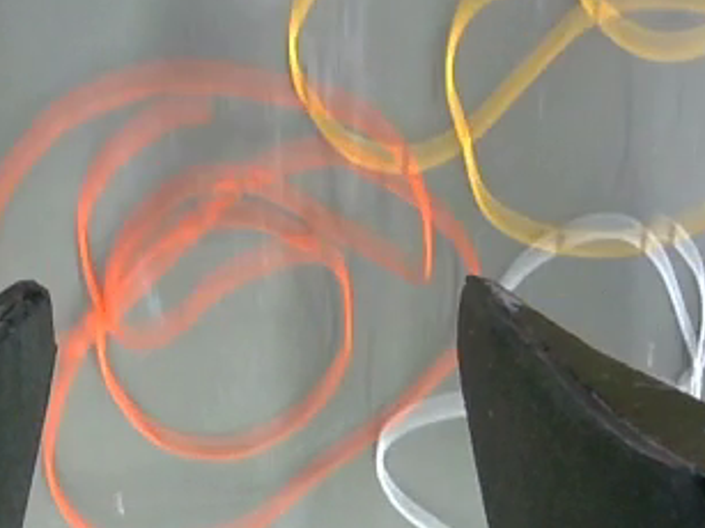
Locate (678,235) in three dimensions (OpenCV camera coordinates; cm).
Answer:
(12.3, -1.2, 35.8)

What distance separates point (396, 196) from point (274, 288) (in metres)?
0.05

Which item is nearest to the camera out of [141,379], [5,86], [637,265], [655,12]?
[5,86]

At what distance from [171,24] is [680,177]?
203mm

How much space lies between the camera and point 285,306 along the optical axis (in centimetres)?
29.7

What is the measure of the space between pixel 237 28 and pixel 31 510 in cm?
16.4

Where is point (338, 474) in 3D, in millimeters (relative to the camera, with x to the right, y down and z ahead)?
(-6, 73, 324)

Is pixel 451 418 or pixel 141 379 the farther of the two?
pixel 451 418

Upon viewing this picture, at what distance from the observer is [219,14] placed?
0.859ft

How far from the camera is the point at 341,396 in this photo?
315 millimetres

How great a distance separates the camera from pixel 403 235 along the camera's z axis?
0.31 meters

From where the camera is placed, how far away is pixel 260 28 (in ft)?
0.88

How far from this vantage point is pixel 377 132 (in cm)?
29.4

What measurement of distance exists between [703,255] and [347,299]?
0.493ft

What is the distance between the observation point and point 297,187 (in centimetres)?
28.7

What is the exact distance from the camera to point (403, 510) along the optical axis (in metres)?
0.34

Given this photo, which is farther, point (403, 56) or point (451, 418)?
point (451, 418)

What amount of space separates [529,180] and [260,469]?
13.7 cm

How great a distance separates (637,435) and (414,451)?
0.25 metres

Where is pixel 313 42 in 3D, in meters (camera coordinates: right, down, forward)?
(-0.012, -0.069, 0.277)

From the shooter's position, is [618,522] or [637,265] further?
[637,265]

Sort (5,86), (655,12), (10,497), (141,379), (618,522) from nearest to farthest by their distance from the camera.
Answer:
(618,522) < (10,497) < (5,86) < (141,379) < (655,12)

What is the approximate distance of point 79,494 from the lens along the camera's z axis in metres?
0.28
